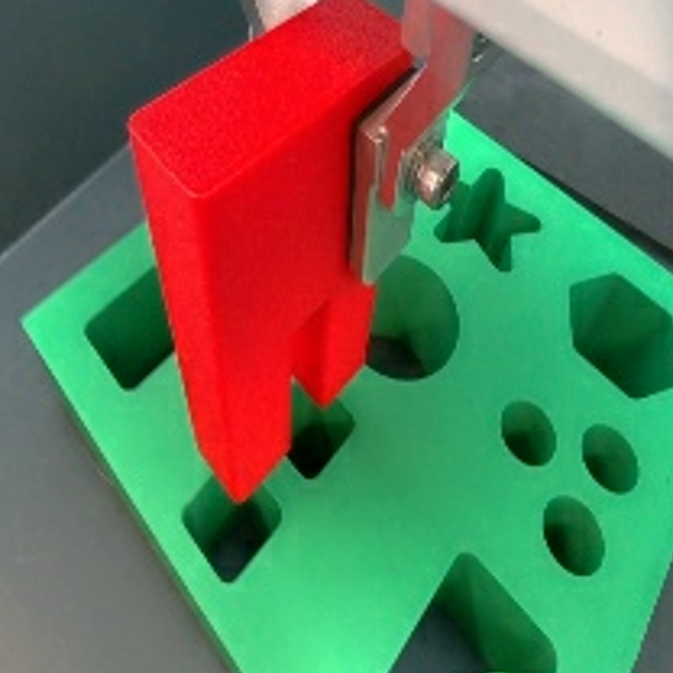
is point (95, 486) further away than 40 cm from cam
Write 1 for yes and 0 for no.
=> 0
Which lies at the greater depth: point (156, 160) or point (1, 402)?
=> point (1, 402)
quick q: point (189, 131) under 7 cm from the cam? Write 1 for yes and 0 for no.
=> 0
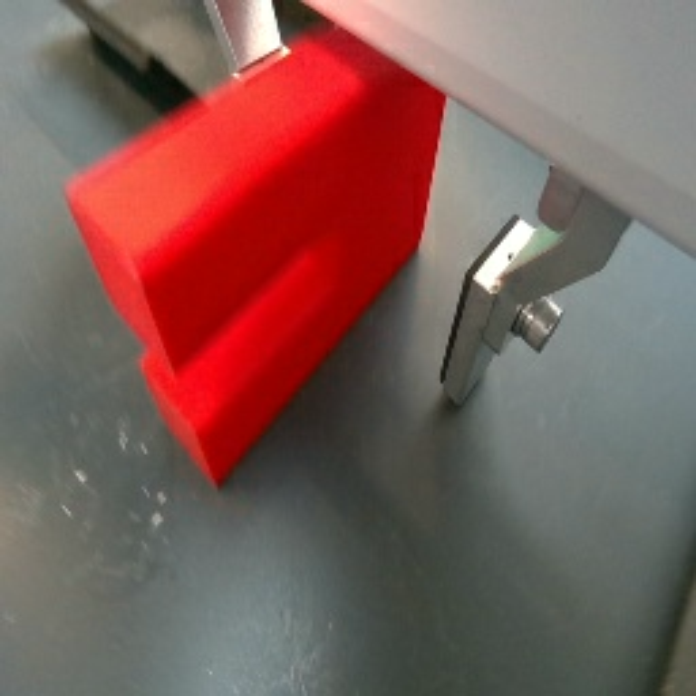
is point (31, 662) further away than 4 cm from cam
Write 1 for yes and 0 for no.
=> 1
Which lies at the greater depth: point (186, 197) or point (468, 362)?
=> point (468, 362)
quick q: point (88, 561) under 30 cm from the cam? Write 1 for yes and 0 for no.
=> 1
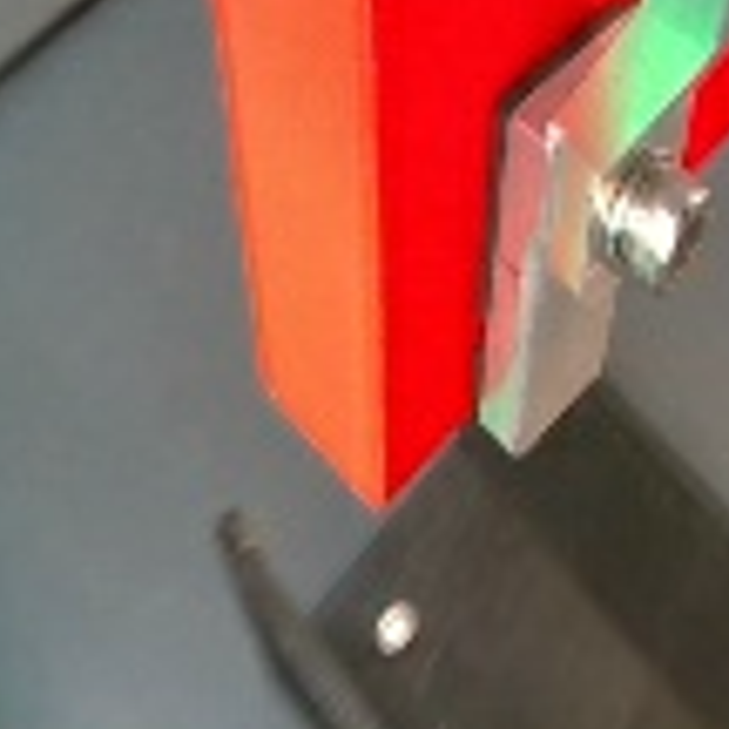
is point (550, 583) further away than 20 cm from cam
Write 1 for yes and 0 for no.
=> 1
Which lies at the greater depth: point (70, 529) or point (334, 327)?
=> point (70, 529)
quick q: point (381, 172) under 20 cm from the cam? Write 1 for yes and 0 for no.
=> 1
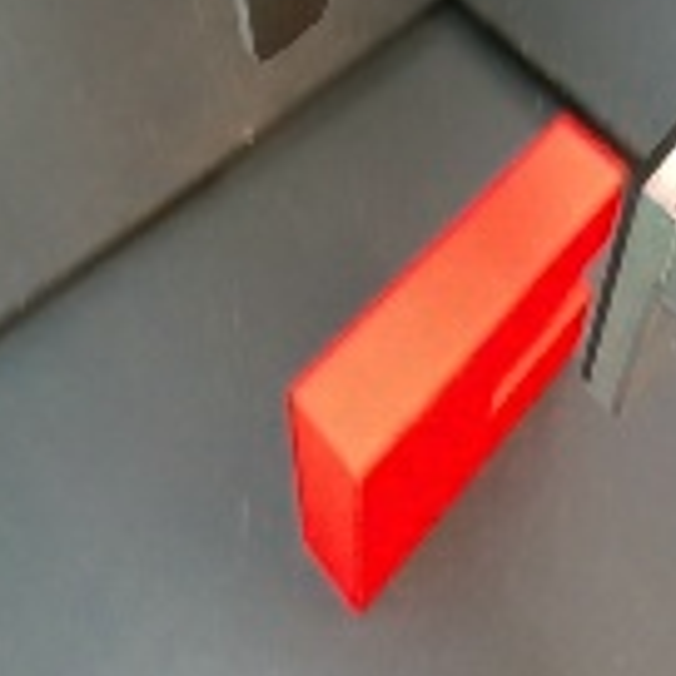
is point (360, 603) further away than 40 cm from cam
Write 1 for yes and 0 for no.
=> 0
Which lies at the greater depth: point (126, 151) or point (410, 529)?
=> point (126, 151)
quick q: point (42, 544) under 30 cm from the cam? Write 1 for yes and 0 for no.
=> 1
